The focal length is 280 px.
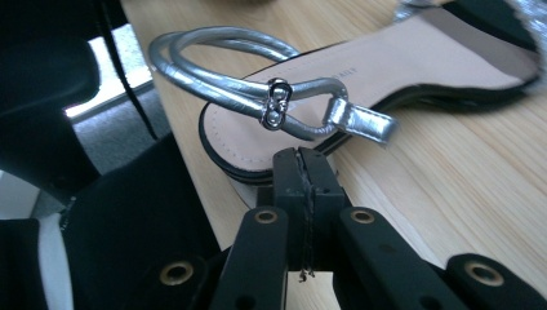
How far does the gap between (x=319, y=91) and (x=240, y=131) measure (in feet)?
0.151

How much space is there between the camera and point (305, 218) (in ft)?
0.256

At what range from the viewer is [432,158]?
0.156 m

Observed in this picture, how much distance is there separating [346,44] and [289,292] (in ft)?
0.464

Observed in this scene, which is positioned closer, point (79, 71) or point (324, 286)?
point (324, 286)

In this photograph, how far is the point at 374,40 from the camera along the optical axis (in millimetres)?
175

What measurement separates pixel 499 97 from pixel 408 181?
2.96 inches

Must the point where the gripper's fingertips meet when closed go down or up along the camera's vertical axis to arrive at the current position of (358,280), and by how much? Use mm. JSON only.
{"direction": "down", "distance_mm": 21}

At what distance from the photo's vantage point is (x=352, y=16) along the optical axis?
0.715 ft

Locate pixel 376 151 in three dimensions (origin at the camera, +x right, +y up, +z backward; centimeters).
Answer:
(5.9, 0.2, -16.1)

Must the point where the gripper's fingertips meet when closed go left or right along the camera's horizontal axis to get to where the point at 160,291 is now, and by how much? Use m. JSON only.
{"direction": "left", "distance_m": 0.029}

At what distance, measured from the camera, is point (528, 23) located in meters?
0.168

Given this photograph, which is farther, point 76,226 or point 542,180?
point 76,226

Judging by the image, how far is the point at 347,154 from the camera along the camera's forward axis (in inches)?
6.38

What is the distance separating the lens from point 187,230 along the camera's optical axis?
0.220 meters

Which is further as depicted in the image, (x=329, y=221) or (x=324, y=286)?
(x=324, y=286)

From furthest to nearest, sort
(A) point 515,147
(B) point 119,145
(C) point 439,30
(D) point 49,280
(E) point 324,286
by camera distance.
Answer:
(B) point 119,145 > (D) point 49,280 > (C) point 439,30 > (A) point 515,147 > (E) point 324,286

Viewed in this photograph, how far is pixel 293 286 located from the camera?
13.1 centimetres

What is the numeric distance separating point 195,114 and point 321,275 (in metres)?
0.126

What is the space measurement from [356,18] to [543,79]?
0.123 meters

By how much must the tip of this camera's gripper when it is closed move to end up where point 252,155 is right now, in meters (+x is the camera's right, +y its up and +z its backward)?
(-0.018, 0.006, -0.010)

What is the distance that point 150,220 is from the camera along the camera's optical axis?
23.0 centimetres

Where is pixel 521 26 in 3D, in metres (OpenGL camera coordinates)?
(0.152, 0.078, -0.170)

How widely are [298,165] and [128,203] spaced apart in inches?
7.89

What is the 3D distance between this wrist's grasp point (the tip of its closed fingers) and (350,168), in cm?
5.7

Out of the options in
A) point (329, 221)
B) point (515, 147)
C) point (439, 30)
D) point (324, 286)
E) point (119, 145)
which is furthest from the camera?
point (119, 145)

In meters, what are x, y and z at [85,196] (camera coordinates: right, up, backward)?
(-0.177, -0.040, -0.263)
